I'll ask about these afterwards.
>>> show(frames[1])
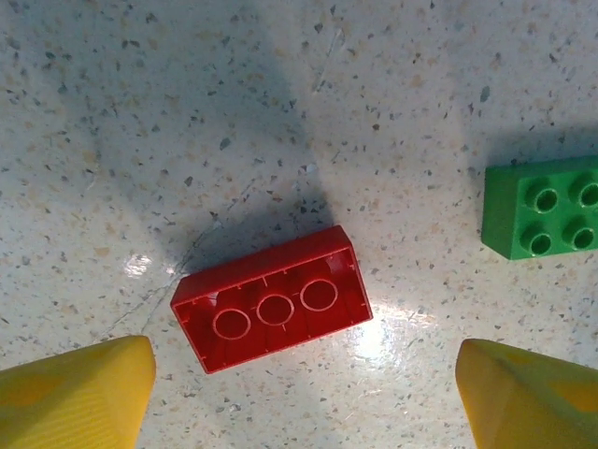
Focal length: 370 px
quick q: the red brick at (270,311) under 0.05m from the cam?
Nope
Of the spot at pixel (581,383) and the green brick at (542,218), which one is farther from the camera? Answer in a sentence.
Between the green brick at (542,218) and the spot at pixel (581,383), the object deeper in the scene is the green brick at (542,218).
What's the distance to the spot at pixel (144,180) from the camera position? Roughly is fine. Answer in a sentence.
The spot at pixel (144,180) sits 0.13m from the camera.
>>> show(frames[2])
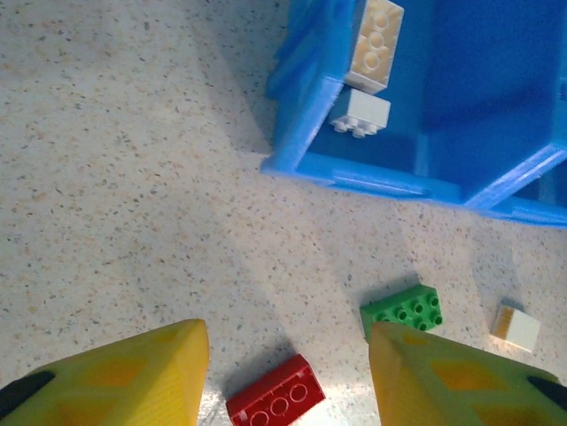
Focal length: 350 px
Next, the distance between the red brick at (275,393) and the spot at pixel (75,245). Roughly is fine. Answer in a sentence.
The real-world distance between the red brick at (275,393) and the spot at pixel (75,245) is approximately 0.17m.
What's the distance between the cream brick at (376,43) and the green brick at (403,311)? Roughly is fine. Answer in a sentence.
Going straight from the cream brick at (376,43) to the green brick at (403,311) covers 0.20m.
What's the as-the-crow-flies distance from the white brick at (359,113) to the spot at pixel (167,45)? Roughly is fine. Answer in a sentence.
Measured point to point, the white brick at (359,113) and the spot at pixel (167,45) are 0.14m apart.
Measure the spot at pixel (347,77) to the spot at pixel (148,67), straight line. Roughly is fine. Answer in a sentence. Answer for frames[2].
distance from the spot at pixel (347,77) to the spot at pixel (148,67) is roughly 0.14m
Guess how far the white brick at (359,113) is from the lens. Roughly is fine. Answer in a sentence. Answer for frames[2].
The white brick at (359,113) appears at a camera distance of 0.24m.
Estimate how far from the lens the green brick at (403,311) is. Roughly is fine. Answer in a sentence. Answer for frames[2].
From the lens, the green brick at (403,311) is about 0.27m away.
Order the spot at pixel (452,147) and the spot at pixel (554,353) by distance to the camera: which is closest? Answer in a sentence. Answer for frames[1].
Between the spot at pixel (554,353) and the spot at pixel (452,147), the nearer to the camera turns out to be the spot at pixel (452,147).
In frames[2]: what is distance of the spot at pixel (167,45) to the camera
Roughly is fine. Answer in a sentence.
From where the picture was taken, the spot at pixel (167,45) is about 0.23m away.
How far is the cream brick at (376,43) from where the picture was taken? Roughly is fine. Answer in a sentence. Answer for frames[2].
The depth of the cream brick at (376,43) is 0.25m.
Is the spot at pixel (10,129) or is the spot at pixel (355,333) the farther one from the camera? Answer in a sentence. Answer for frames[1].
Checking the spot at pixel (10,129) against the spot at pixel (355,333), the farther from the camera turns out to be the spot at pixel (355,333).
